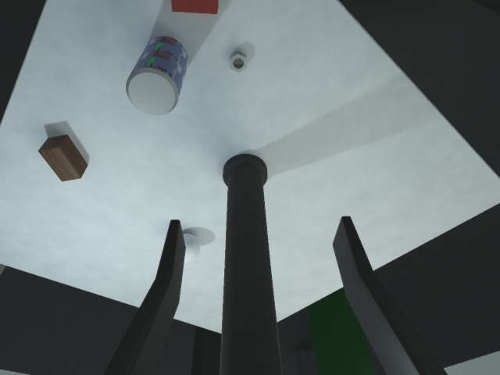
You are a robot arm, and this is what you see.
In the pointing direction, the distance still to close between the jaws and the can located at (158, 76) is 0.295 m.
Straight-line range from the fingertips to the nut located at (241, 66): 0.420 m.
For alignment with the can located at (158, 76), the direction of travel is left.
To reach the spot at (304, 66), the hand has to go right.
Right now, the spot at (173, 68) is 0.346 m from the gripper tips.
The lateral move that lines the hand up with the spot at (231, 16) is 0.015 m to the left.
